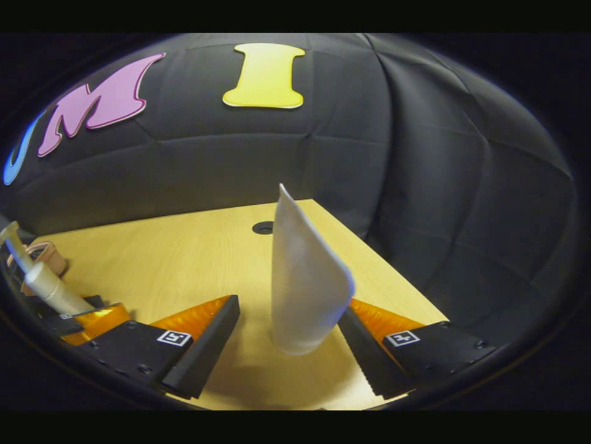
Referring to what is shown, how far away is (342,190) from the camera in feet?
1.62

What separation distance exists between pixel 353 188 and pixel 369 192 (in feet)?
0.24

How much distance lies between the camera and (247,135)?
0.32 meters

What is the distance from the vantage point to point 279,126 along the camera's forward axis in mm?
327

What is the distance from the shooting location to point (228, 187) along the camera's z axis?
38.0 cm

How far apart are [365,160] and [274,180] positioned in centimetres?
25.8

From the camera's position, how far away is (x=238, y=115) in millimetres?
284

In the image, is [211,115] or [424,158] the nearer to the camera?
[211,115]

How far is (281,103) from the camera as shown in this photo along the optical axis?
0.30 metres

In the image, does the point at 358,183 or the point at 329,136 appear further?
the point at 358,183

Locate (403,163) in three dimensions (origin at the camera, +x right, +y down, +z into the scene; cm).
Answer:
(33.2, -20.9, 46.6)

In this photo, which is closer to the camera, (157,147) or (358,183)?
(157,147)

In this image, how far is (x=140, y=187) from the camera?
0.29m

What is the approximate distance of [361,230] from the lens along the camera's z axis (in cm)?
64.6

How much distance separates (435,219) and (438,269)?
0.606 feet

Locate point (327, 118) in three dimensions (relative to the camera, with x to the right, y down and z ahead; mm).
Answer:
(76, -266, 346)

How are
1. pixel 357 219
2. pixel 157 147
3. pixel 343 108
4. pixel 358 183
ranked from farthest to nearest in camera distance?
pixel 357 219
pixel 358 183
pixel 343 108
pixel 157 147

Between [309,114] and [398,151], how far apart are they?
315 millimetres

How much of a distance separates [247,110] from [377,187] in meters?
0.45

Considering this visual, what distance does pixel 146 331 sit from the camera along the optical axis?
50 mm

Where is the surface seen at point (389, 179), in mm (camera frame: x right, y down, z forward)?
(305, -160, 527)

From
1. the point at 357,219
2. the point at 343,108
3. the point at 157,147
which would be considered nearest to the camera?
the point at 157,147

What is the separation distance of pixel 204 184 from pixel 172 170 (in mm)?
83
